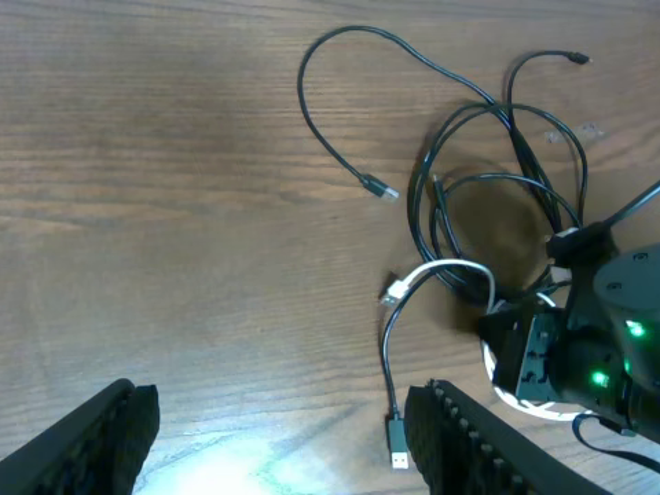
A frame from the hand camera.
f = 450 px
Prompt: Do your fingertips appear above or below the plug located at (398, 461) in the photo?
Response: above

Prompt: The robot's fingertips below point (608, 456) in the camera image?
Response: no

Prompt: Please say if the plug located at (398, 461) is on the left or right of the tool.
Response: right

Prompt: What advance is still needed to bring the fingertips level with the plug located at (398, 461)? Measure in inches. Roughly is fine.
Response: 7

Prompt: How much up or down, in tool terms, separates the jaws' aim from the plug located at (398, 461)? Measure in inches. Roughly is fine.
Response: down 10

